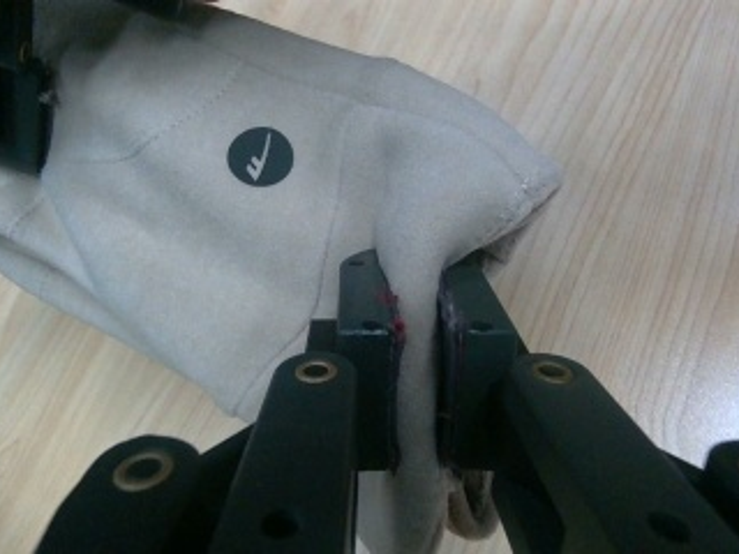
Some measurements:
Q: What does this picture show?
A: It shows a dark gripper holding a piece of light-coloured fabric over a wood-grain surface.
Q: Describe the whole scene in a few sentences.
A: A dark gripper is pinching the end of a pale grey-beige fabric item with stitched seams and a round dark logo. The fabric lies on a light surface with a wood-grain pattern. Part of another dark mechanical piece, possibly a second gripper, is at the upper left.
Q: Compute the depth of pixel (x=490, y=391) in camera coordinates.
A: About 79 millimeters
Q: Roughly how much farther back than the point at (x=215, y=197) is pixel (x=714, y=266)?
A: About 51 millimeters
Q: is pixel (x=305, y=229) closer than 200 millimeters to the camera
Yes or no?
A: Yes
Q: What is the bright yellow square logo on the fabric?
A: The logo on the fabric is not a yellow square but a dark circle with a light mark inside it.
